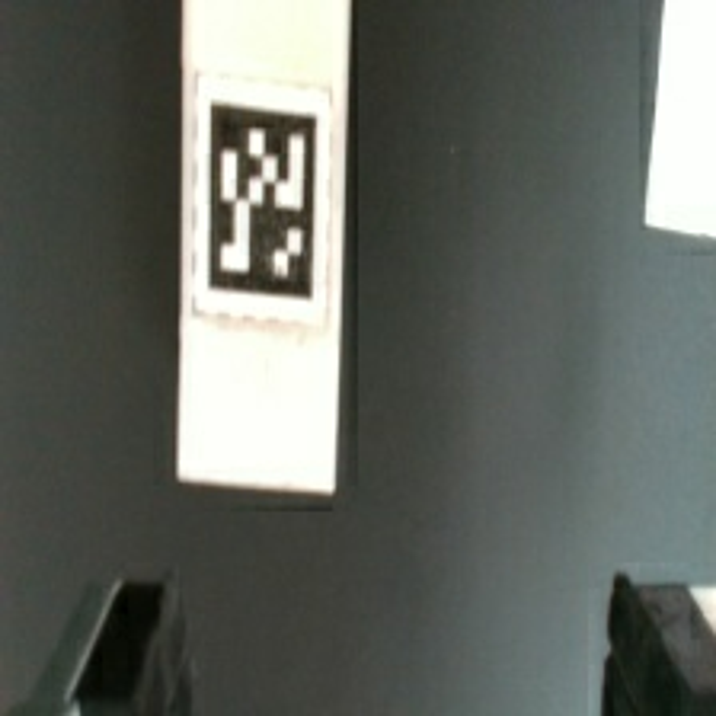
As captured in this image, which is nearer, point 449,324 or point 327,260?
point 327,260

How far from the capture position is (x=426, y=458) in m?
0.131

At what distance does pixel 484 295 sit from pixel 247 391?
0.206 feet

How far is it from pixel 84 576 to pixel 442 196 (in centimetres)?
10.6

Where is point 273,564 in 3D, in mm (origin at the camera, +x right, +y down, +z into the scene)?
(-23, 31, 131)

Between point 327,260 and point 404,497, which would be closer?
point 327,260

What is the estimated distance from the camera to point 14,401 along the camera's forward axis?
12.7 centimetres

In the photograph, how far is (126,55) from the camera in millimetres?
122

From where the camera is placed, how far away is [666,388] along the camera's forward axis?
13.2 cm

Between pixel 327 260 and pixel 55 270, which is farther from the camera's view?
pixel 55 270

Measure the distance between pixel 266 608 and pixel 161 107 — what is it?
0.076 m

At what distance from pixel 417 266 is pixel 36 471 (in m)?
0.100

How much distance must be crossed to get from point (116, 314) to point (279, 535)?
51 mm

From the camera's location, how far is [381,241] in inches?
5.00

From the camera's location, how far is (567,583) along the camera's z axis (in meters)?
0.134

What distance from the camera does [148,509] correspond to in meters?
0.129

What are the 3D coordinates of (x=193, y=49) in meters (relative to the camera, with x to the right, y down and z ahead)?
(-0.031, -0.032, 0.094)

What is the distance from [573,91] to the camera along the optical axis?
0.126 m

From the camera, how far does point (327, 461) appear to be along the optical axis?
0.325 feet

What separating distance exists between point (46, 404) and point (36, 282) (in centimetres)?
1.7

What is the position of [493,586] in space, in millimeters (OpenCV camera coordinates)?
(34, 35, 133)
